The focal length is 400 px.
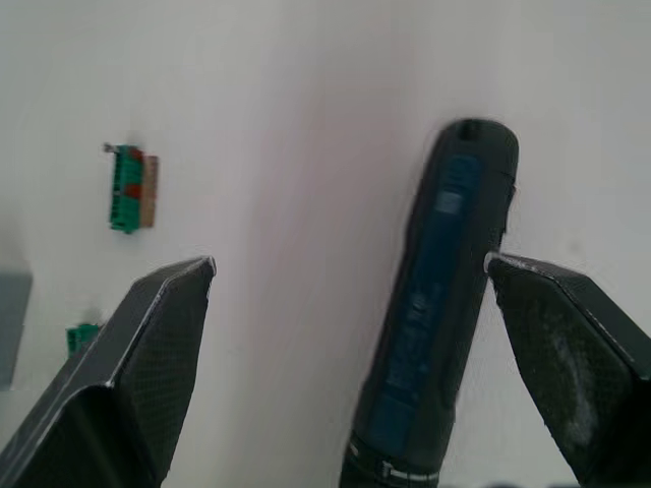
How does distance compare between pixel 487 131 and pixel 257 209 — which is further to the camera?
pixel 257 209

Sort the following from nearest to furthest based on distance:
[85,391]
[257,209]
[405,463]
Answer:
1. [85,391]
2. [405,463]
3. [257,209]

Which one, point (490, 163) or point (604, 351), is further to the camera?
point (490, 163)

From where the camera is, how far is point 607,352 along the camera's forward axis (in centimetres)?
6.0

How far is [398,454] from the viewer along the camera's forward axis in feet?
0.434

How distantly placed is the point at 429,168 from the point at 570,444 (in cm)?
10.6

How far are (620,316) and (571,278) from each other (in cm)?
1.1

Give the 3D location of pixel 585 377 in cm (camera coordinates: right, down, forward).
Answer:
(4.3, 2.3, 6.5)

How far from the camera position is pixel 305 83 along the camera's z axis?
0.662ft

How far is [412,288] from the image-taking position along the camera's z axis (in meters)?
0.143

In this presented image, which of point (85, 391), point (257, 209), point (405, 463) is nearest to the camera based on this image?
point (85, 391)

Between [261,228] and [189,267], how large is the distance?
0.113 m

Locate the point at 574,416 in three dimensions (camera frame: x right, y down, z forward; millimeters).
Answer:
(43, 31, 68)

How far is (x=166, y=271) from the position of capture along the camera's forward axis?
8.3 centimetres

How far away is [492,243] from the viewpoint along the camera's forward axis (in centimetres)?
14.0

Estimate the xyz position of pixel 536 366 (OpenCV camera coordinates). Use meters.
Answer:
(0.043, 0.026, 0.081)

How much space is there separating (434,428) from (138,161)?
0.197 m

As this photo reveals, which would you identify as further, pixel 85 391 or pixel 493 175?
pixel 493 175

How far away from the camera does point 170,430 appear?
0.072 m

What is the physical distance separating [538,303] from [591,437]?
2.4 centimetres

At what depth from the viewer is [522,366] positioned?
0.087m

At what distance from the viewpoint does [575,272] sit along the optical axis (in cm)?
7.9

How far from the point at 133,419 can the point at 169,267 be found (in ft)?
0.116
